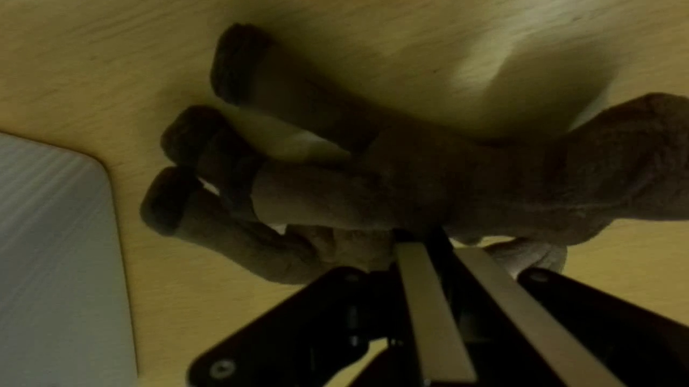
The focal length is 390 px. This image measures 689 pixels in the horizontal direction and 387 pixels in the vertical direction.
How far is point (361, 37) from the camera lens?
0.165 meters

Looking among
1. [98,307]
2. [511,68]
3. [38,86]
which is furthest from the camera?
[98,307]

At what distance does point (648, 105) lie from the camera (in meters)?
0.135

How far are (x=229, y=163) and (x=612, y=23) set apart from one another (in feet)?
0.552

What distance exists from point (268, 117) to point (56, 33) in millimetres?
97

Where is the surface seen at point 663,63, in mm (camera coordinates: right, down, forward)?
(131, -55, 163)

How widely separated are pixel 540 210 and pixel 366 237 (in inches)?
2.82

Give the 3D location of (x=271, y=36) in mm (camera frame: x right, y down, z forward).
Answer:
(-32, -68, 167)

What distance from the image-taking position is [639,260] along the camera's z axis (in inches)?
9.35

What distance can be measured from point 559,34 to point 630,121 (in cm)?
4.6

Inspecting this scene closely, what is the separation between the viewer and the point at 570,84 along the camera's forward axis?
6.74 inches

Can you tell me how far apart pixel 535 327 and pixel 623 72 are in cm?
13.4

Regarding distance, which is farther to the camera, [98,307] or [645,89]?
[98,307]

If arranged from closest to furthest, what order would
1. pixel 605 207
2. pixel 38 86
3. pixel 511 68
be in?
1. pixel 605 207
2. pixel 511 68
3. pixel 38 86

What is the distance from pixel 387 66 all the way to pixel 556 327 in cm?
12.2

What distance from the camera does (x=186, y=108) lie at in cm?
18.6

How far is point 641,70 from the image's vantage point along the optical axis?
6.51 inches

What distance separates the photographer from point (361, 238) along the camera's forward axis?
0.178 meters

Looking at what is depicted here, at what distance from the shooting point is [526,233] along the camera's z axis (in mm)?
162

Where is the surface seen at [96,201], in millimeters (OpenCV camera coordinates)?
(-135, 3, 214)

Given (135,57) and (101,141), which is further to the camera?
(101,141)

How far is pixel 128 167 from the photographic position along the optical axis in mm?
218

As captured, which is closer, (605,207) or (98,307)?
(605,207)
